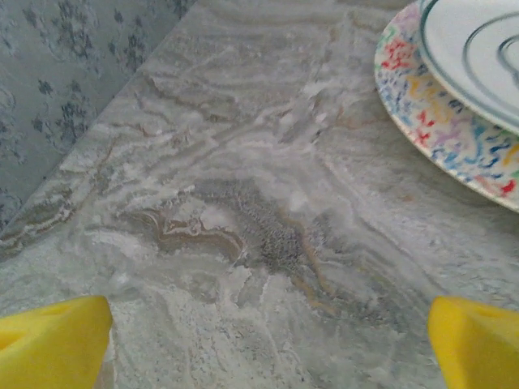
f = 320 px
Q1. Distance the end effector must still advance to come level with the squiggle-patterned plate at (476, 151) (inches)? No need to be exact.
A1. 4 in

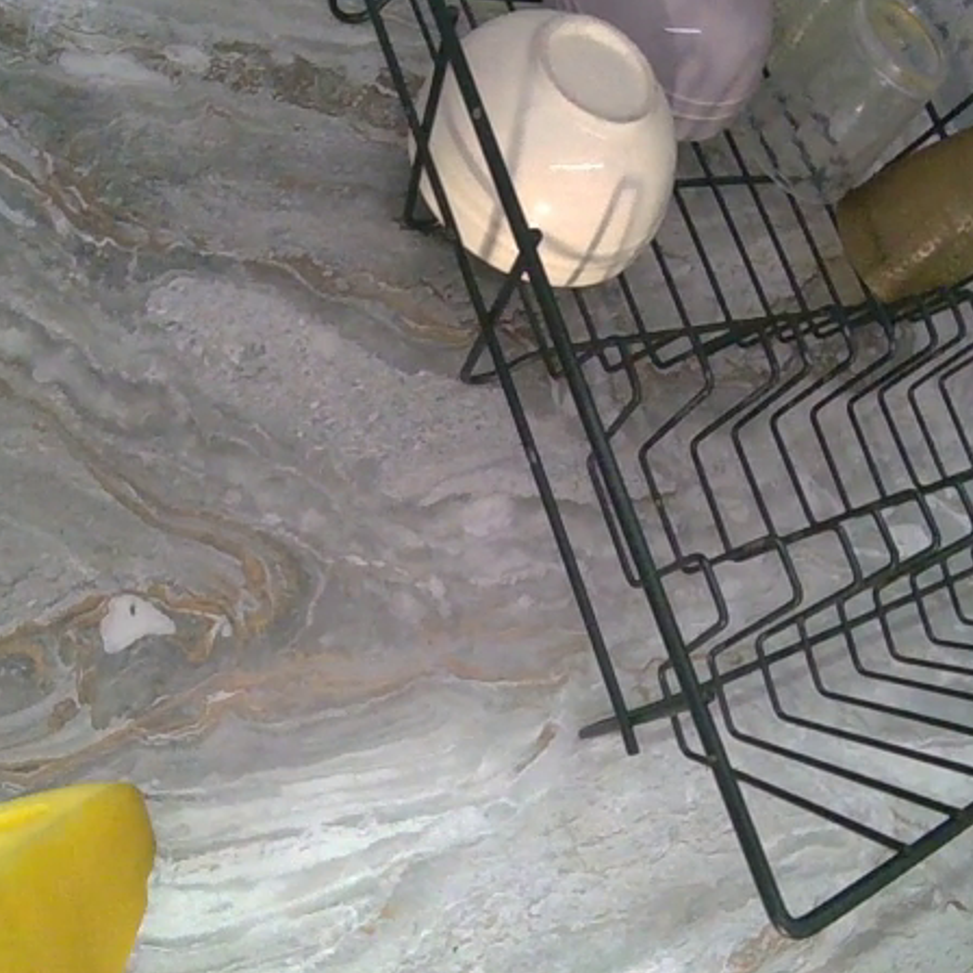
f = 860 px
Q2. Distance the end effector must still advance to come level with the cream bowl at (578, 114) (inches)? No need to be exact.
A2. 11 in

